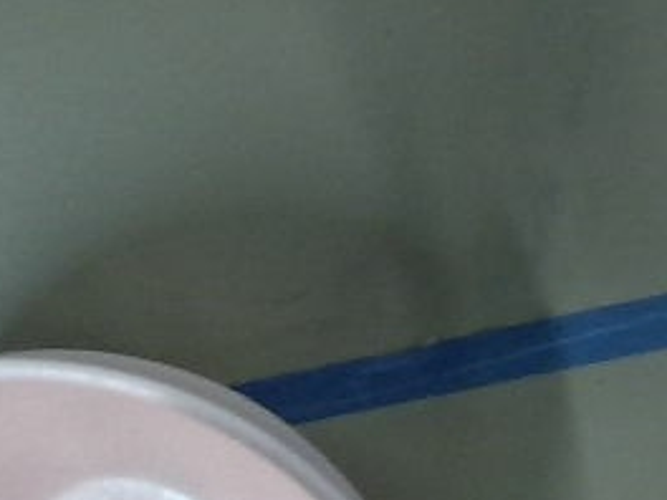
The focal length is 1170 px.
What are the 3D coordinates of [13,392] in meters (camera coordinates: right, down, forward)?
(-0.053, 0.024, 0.194)

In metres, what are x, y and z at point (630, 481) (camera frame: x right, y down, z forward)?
(0.054, 0.042, 0.210)

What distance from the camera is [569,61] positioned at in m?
0.198

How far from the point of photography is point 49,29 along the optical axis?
7.97 inches

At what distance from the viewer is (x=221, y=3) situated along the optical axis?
20.0 centimetres

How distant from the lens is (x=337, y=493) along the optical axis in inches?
6.60

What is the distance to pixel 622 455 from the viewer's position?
8.23 inches

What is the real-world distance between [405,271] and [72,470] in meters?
0.069

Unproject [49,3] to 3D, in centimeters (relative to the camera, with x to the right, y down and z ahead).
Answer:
(-4.8, -4.2, 20.2)

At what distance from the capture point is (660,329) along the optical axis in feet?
0.673

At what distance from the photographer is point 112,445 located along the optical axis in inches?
8.04

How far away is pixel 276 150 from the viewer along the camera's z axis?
204 mm

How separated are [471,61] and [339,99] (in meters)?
0.023

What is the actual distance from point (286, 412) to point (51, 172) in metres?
0.059

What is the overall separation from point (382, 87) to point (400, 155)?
0.012m

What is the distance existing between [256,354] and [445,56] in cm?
6.2

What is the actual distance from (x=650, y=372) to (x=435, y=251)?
0.144 ft

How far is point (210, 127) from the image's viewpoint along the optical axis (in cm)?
20.4
